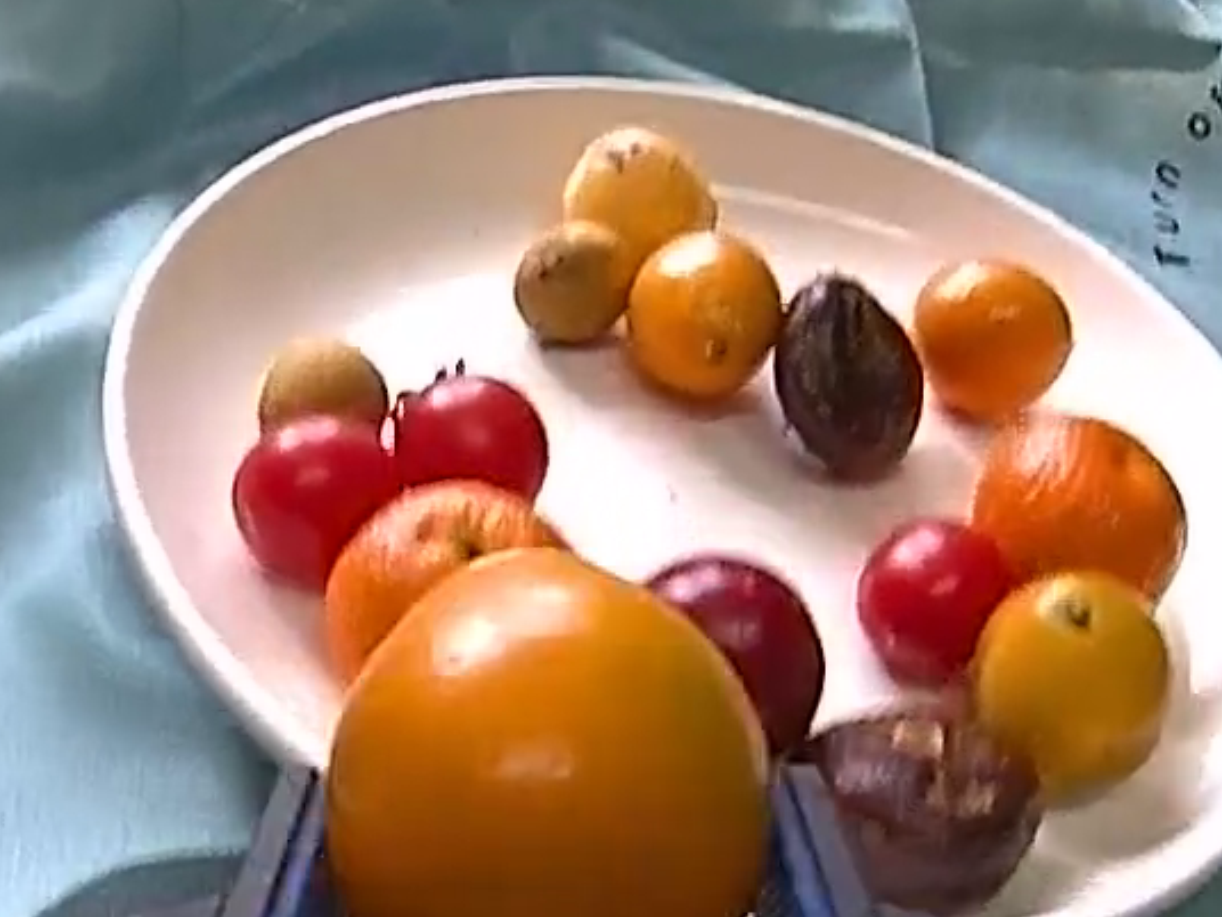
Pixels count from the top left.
If this photo were rotated a quarter turn clockwise, would the dark passion fruit near (840, 361) end up below or above the orange fruit near (548, 763)? Answer in JSON.
=> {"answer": "below"}
Seen from the reverse side of a transparent slide of this photo, which side of the dark passion fruit near (840, 361) is the orange fruit near (548, 763) on: right or left? Answer in JSON.
=> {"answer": "right"}
Using a camera frame where z increases straight out from the lens, is the z value of the orange fruit near (548, 763) smaller than that of the dark passion fruit near (840, 361)? Answer in JSON.
=> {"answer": "yes"}
